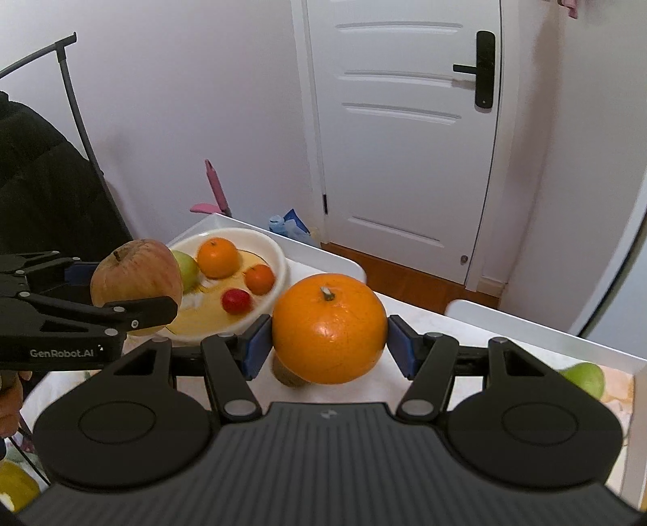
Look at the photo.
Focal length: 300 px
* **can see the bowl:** Yes.
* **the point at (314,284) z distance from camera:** 13.5 cm.
